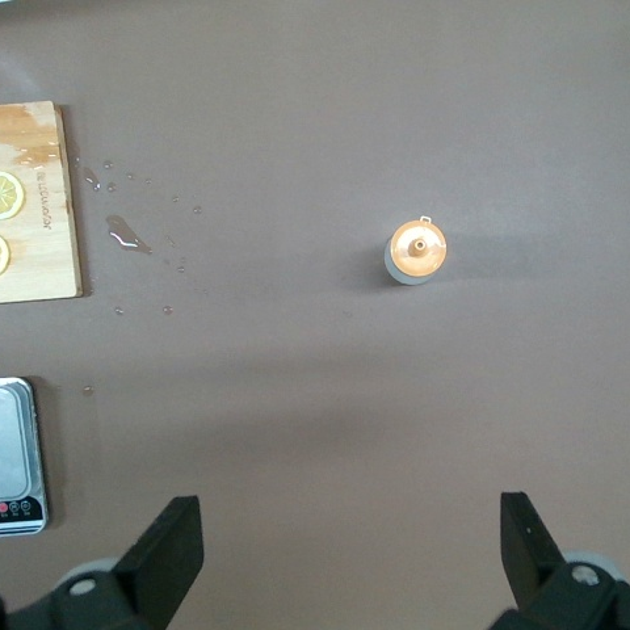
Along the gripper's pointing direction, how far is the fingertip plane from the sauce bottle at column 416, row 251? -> 31.7 centimeters
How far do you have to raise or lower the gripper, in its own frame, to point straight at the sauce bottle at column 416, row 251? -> up 8.4 centimeters
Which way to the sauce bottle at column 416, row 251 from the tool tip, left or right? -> right
